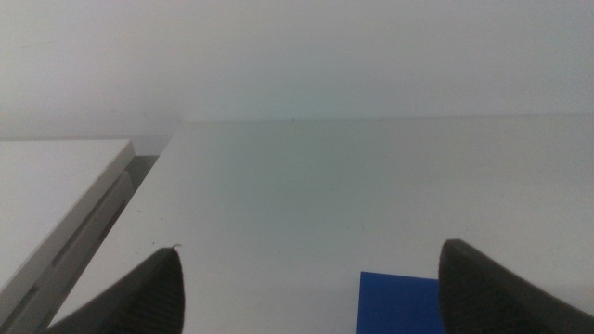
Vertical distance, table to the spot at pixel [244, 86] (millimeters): 55
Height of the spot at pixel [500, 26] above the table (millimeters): 128
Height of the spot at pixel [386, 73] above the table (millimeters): 70
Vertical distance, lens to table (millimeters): 260
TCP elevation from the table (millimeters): 172
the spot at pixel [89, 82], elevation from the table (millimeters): 66
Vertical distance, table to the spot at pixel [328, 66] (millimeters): 82
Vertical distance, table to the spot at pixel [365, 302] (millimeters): 49
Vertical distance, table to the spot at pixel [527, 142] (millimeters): 0
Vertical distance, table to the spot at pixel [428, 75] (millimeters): 65
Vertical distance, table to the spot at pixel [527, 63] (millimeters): 77
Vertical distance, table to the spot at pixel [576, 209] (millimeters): 0
